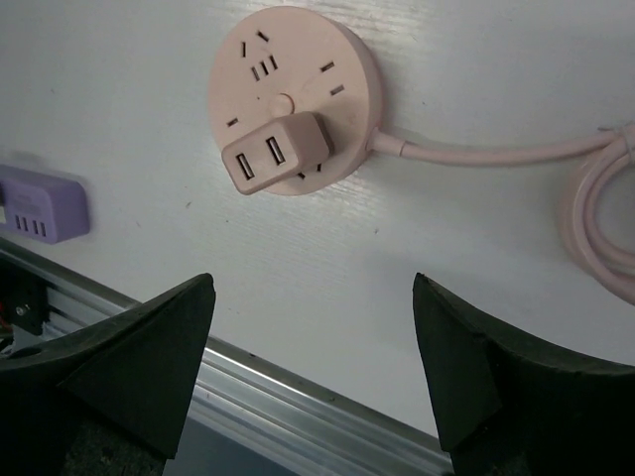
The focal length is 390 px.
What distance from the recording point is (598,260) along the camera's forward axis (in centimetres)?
19.9

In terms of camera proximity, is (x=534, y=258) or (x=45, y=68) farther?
(x=45, y=68)

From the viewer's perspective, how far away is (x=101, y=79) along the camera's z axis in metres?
0.290

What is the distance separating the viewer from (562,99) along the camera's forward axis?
190mm

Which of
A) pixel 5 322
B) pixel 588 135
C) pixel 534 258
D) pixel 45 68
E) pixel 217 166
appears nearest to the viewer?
pixel 588 135

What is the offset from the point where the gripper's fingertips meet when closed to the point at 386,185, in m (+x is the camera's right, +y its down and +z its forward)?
(0.042, -0.049, 0.087)

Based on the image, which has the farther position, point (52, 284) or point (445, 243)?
point (52, 284)

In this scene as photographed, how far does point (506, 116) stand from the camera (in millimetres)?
201

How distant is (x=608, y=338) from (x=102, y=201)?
37.7cm

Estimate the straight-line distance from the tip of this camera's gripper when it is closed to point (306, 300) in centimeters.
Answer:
13.8

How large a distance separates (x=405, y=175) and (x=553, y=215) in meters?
0.082

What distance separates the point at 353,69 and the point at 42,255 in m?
0.366

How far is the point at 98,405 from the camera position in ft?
0.247

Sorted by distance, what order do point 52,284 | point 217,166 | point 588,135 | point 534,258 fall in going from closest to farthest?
point 588,135 → point 534,258 → point 217,166 → point 52,284

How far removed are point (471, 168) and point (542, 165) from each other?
0.035 meters

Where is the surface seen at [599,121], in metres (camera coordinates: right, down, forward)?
(0.133, -0.056, 0.187)

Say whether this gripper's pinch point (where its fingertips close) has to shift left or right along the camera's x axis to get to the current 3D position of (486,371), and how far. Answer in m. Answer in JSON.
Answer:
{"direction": "right", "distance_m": 0.038}

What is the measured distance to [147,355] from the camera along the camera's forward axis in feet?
0.313

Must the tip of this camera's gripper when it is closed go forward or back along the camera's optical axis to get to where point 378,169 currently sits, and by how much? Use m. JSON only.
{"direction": "forward", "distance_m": 0.085}

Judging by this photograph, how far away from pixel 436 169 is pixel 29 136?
0.346 metres

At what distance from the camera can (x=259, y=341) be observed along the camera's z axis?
0.314 metres

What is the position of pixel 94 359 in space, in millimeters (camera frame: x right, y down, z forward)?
(-44, 24, 74)

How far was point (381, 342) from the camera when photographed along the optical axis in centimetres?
27.2

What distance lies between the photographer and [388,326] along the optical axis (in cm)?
26.6

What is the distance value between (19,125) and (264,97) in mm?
265

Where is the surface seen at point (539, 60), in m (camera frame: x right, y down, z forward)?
(0.104, -0.086, 0.188)

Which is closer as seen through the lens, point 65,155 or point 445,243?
point 445,243
